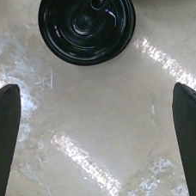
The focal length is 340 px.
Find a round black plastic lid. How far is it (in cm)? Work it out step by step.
Pixel: (86, 17)
Edge pixels: (38, 18), (135, 18)
Span in pixels = 135 - 38 = 97 px
Real span: about 9.3 cm
Depth = focal length * real span / span in pixels = 340 * 9.3 / 97 = 32.6 cm
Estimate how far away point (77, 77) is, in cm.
37.2
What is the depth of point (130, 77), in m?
0.36
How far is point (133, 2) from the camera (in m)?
0.37
